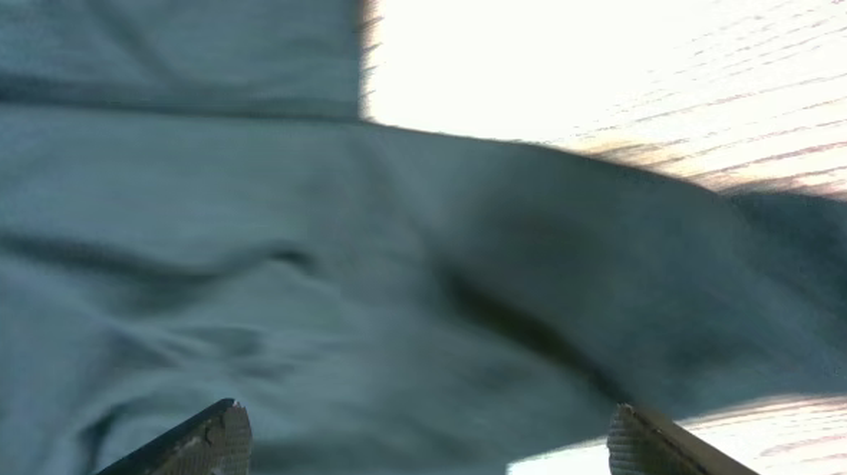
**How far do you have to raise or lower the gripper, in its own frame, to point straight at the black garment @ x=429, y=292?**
down: 40 mm

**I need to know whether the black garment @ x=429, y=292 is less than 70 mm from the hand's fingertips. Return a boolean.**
false

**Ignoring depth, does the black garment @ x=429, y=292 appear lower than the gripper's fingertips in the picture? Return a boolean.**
false

